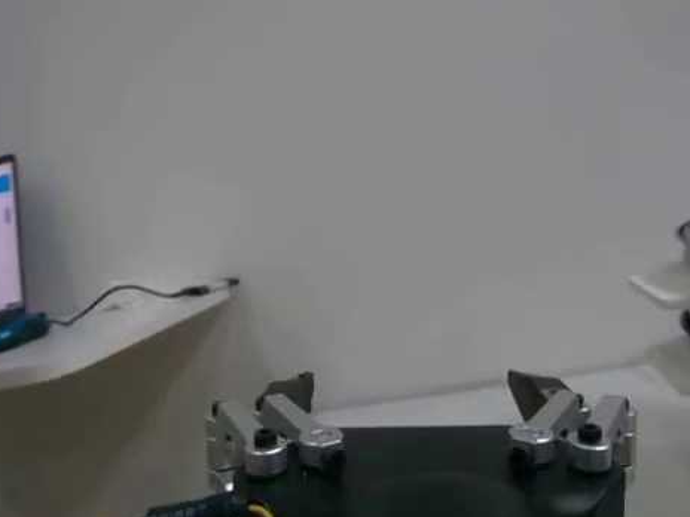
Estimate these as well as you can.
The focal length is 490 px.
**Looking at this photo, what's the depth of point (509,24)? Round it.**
25 in

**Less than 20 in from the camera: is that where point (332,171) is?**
no

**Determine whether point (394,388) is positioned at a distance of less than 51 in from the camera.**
yes

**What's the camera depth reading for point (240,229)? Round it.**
29 in

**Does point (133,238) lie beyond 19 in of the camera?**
yes

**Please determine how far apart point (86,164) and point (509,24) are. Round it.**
25 in

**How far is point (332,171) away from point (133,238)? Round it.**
13 in

